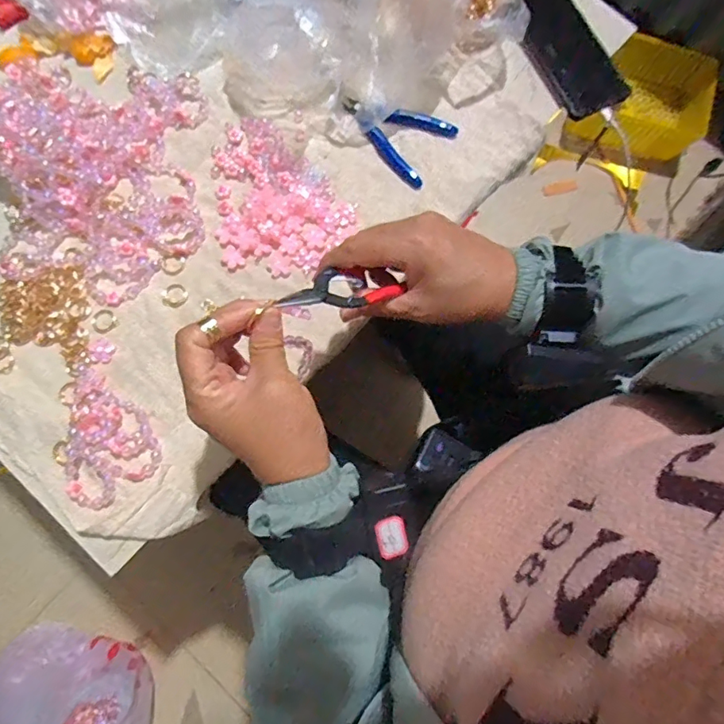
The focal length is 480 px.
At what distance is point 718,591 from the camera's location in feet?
0.528

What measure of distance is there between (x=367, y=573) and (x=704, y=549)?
0.195 m

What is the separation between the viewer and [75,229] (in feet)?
1.545

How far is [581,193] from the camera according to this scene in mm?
1061

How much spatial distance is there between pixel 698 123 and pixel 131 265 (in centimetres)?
119.1

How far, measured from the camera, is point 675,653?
155mm

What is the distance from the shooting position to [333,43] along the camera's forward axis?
1.592 ft

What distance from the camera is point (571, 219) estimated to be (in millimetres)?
1078

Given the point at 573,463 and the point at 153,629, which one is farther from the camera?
the point at 153,629

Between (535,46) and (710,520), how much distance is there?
1.729 feet

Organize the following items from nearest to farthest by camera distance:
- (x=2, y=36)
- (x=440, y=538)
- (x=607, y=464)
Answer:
(x=607, y=464) → (x=440, y=538) → (x=2, y=36)

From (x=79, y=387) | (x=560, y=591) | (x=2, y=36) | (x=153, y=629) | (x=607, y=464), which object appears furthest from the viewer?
(x=153, y=629)

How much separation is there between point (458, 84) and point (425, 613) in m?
0.517

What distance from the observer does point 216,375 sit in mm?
298

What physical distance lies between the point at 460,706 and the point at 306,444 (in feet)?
0.502

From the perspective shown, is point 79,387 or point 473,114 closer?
point 79,387

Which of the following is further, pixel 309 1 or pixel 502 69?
pixel 502 69

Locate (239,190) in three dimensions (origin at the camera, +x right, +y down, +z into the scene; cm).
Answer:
(-12.4, -17.4, 48.8)

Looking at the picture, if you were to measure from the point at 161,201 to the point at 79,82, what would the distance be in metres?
0.175

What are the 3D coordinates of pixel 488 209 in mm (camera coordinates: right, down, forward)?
(284, -340, 1080)

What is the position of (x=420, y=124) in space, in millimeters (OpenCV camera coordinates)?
(62, -254, 514)

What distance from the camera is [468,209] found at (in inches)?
19.74

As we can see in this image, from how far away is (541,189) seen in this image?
107.4 cm
